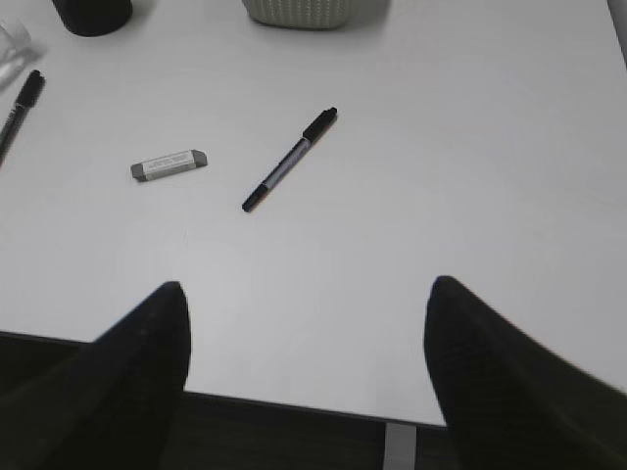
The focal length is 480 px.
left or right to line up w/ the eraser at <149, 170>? Left, no doubt.
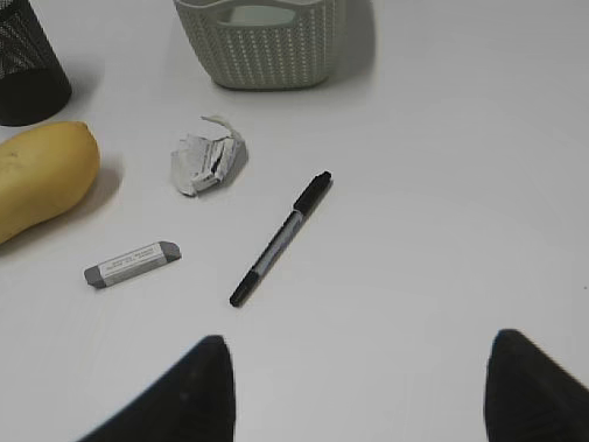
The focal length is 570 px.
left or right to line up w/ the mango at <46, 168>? Left, no doubt.
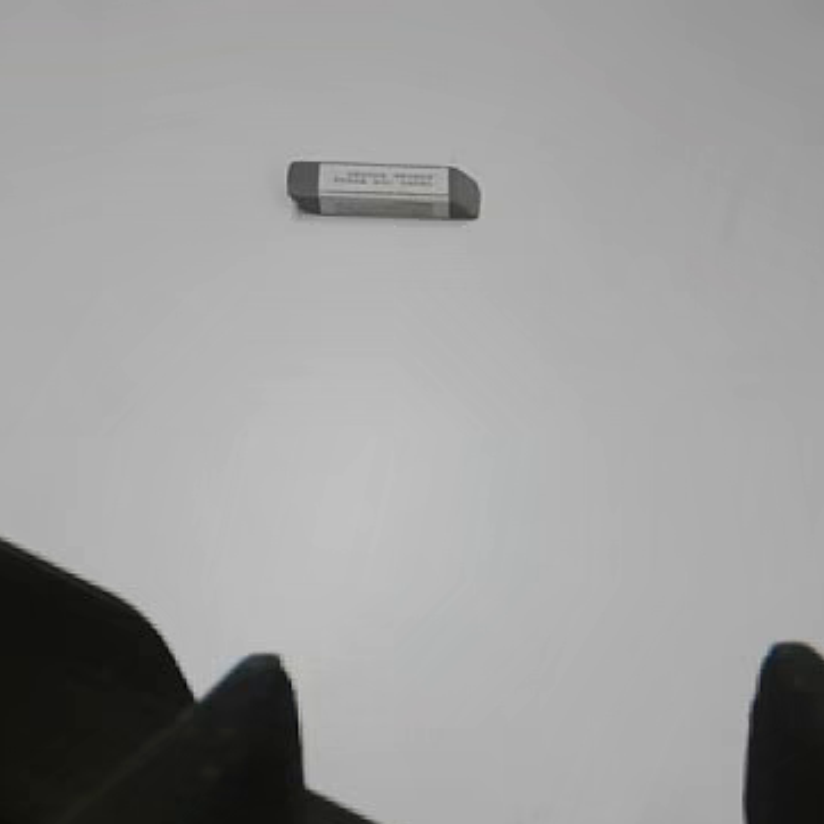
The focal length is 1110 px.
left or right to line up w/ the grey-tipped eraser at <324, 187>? Left, no doubt.
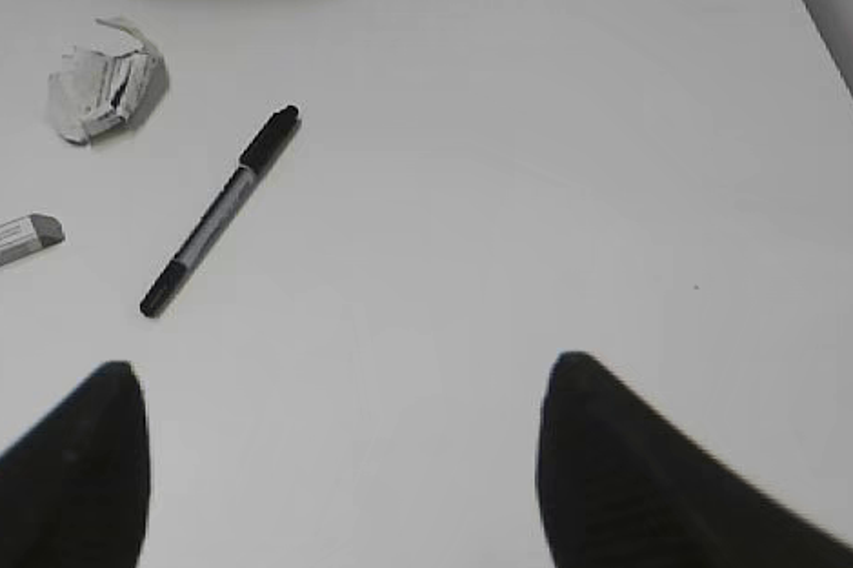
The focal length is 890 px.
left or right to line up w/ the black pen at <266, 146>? Left, no doubt.
